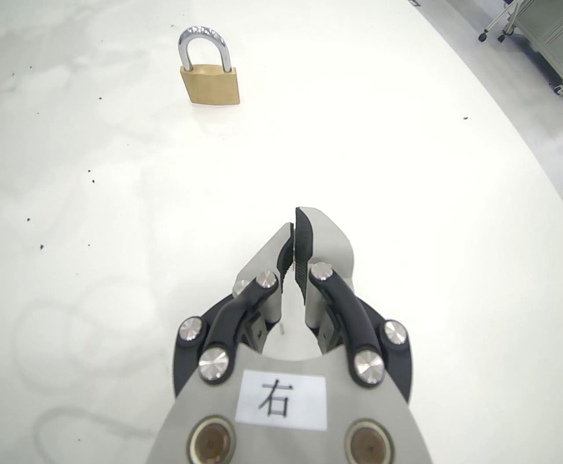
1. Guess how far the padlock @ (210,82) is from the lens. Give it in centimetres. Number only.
17.3
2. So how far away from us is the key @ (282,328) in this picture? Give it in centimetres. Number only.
14.4
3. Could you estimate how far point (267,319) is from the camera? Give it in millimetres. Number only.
81
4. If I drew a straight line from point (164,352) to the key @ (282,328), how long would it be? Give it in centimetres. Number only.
8.0
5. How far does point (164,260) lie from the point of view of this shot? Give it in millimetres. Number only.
150
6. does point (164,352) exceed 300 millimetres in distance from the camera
No.
